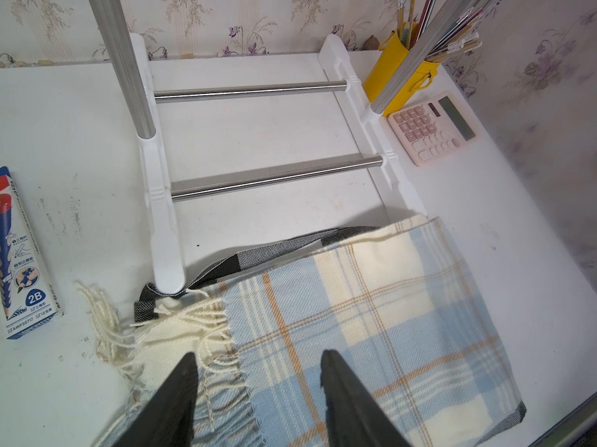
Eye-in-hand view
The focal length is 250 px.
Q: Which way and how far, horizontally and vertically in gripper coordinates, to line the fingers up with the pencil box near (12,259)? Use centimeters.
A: 28.1 cm to the left; 7.5 cm down
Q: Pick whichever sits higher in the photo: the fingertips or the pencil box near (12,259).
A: the pencil box near (12,259)
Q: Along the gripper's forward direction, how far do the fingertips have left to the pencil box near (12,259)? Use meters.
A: about 0.170 m
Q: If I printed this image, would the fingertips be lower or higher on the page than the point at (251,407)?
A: higher
